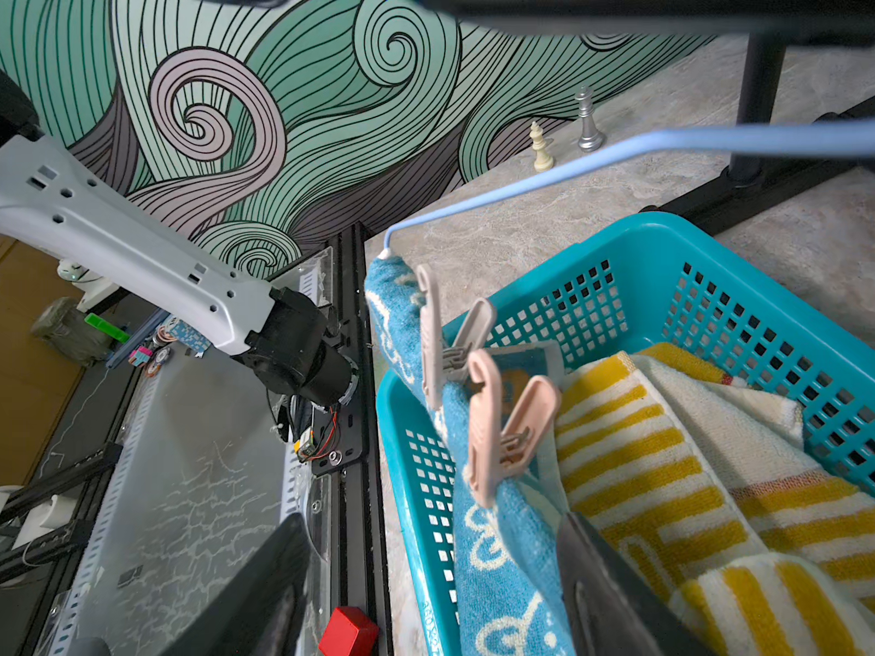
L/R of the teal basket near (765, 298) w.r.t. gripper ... right
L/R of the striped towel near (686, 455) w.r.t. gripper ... right
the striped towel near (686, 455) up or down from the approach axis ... down
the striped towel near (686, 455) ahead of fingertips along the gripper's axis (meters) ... 0.089
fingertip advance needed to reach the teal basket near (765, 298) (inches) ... 5.4
